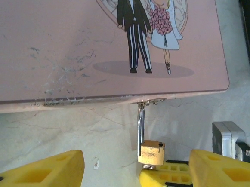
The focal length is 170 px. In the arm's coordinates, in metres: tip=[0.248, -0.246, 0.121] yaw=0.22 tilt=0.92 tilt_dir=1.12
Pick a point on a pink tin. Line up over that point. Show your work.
Pink tin: pixel (65, 42)
Going straight down, the gripper lands at: (72, 146)
Offset right in the image ≈ -0.038 m
Offset up in the image ≈ 0.064 m
Image right, in the arm's axes = (cos(yaw), sin(yaw)) = (cos(0.22), sin(0.22)) = (0.976, 0.218)
Image up, in the arm's axes = (-sin(yaw), cos(yaw)) = (-0.218, 0.976)
Move = offset right · image right + offset up · image up = -0.038 · (0.976, 0.218) + 0.064 · (-0.218, 0.976) = (-0.051, 0.054) m
New position = tip + move = (0.248, -0.246) + (-0.051, 0.054) = (0.197, -0.192) m
Length of the move = √((-0.051)² + 0.054²) = 0.074 m
Already lined up (within 0.02 m)? 0.074 ≥ 0.02, so no
